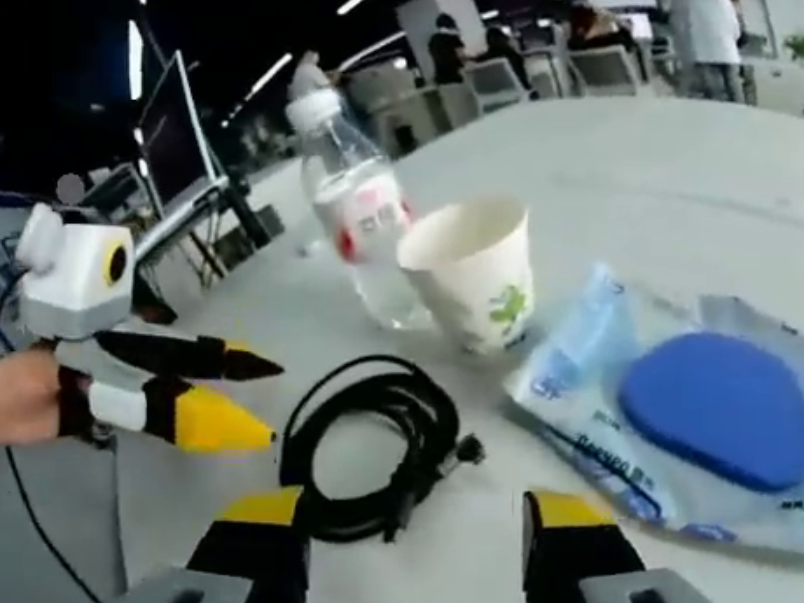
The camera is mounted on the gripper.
How far is the paper cup from where the picture was taken (m)?
=> 0.159
How far from the camera would you say the bottle is (m)?
=> 0.205
check: width of the paper cup < 0.12 m?
=> yes
